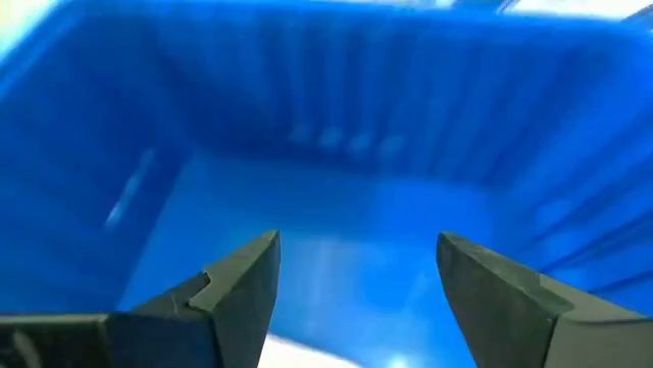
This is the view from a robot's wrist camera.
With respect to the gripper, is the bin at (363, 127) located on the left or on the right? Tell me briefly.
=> Looks like right.
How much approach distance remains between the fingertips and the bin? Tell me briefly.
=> The bin is 22.5 cm ahead.
